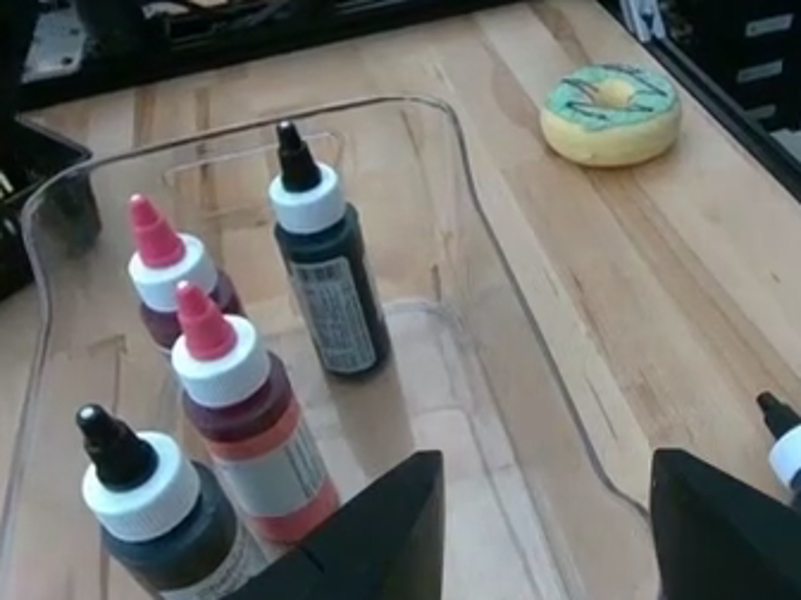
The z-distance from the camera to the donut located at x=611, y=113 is 44 centimetres.
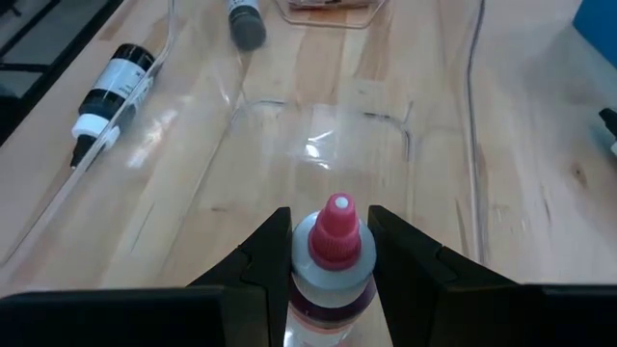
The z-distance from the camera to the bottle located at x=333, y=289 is 8 centimetres.
